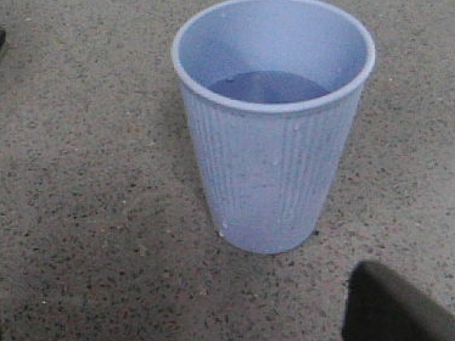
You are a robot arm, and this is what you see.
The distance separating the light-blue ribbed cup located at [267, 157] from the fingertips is 13 centimeters.
